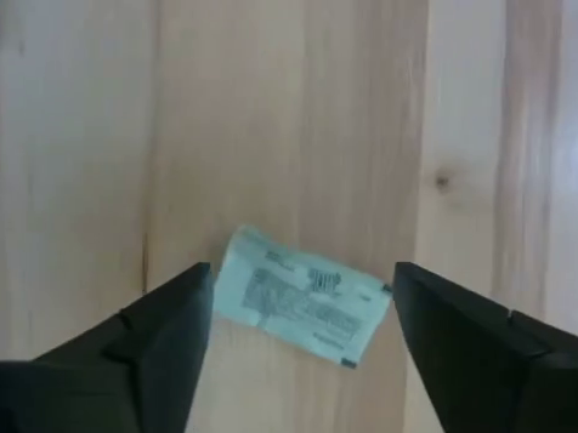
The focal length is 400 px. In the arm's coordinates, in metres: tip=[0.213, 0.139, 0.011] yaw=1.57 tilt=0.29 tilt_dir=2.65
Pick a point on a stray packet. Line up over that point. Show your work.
Stray packet: at (287, 291)
Spot straight below the gripper: (300, 267)
Gap right in the image ≈ -0.004 m
Gap up in the image ≈ -0.007 m
Image right, in the arm's axes = (cos(yaw), sin(yaw)) = (cos(1.57), sin(1.57)) = (0.001, 1.000)
Image up, in the arm's axes = (-sin(yaw), cos(yaw)) = (-1.000, 0.001)
Move = gap right × image right + gap up × image up = -0.004 × (0.001, 1.000) + (-0.007) × (-1.000, 0.001) = (0.007, -0.004) m
Goal = tip + move = (0.213, 0.139) + (0.007, -0.004) = (0.220, 0.135) m
Distance to move = √(0.007² + (-0.004)²) = 0.008 m
Lined up before moving (within 0.02 m)? 0.008 < 0.02, so yes
